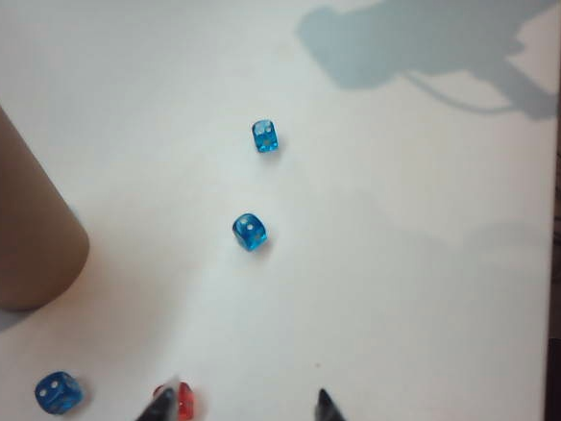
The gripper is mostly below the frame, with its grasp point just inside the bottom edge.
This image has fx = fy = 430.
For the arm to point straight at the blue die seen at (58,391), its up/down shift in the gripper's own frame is 5.3 centimeters down.
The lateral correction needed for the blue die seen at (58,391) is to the left.
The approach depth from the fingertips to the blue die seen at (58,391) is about 4.9 centimeters.
